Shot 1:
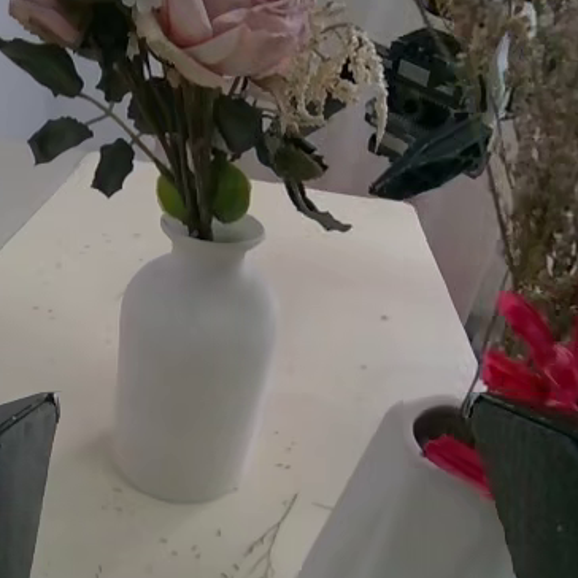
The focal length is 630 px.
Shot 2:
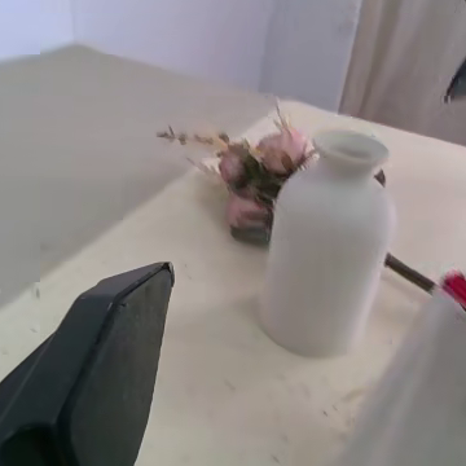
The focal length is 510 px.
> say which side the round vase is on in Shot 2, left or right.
Right.
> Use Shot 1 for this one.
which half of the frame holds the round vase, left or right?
Left.
